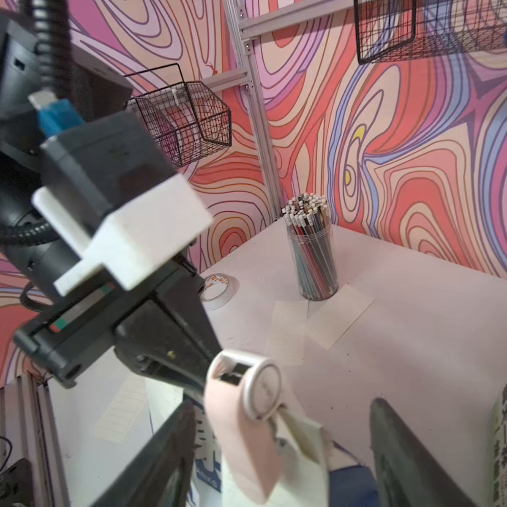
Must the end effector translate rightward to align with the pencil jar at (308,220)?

yes

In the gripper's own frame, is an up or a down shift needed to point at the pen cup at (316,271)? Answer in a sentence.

In the gripper frame, pointing straight at the pen cup at (316,271) requires the gripper to move down.

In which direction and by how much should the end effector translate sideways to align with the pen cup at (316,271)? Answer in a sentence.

Compared with the fingertips, the pen cup at (316,271) sits off to the side by 5.6 cm to the right.

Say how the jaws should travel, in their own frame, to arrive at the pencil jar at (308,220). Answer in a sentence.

The hand-frame displacement from the fingertips to the pencil jar at (308,220) is 3.5 cm to the right, 8.0 cm down and 38.9 cm forward.

